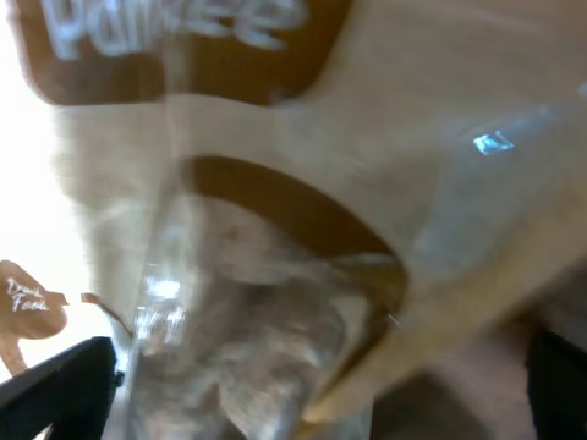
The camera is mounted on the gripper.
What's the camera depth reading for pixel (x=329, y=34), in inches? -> The z-distance from the camera to pixel (x=329, y=34) is 2.9 inches.
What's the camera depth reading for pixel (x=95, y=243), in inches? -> The z-distance from the camera to pixel (x=95, y=243) is 3.9 inches.
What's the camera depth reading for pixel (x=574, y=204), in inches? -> The z-distance from the camera to pixel (x=574, y=204) is 3.1 inches.
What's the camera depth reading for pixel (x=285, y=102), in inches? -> The z-distance from the camera to pixel (x=285, y=102) is 3.1 inches.
